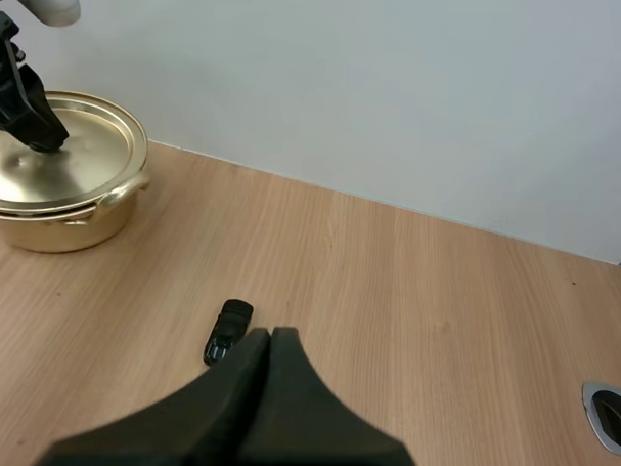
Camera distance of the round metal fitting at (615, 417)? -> 36.9 centimetres
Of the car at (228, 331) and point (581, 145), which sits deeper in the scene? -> point (581, 145)
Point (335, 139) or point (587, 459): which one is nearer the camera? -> point (587, 459)
